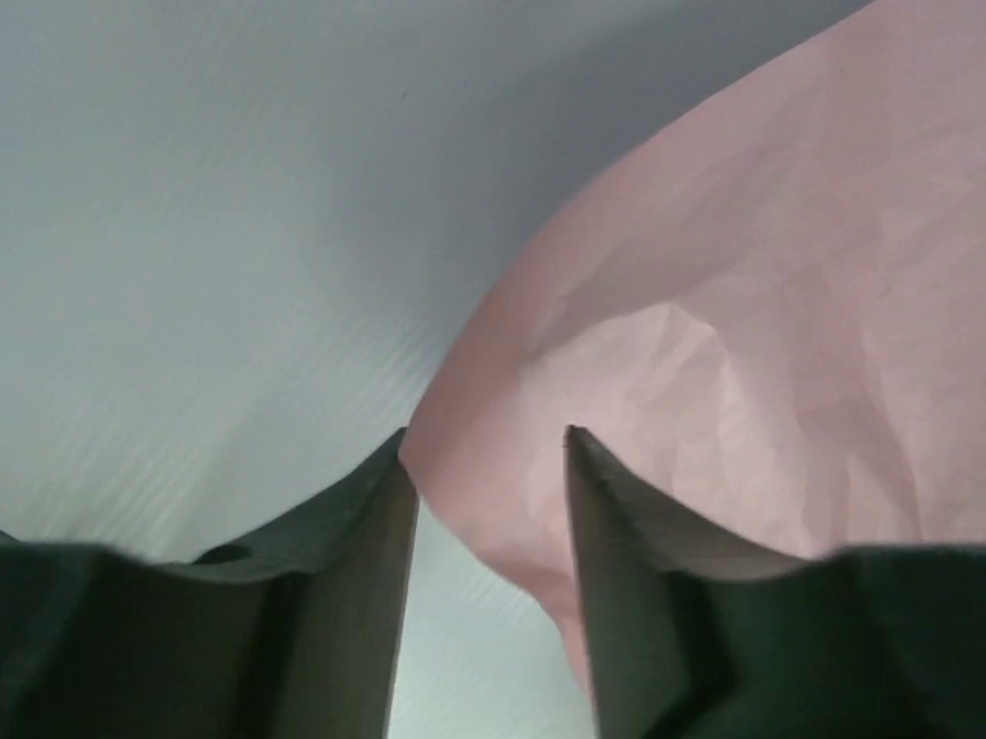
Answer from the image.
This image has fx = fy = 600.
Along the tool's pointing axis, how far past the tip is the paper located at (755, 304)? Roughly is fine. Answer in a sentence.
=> For the fingertips to be even with the paper located at (755, 304), the arm must advance 0.07 metres.
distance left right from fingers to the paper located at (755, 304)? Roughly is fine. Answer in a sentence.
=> To be in line with the paper located at (755, 304), the fingertips should slide 0.09 metres to the right.
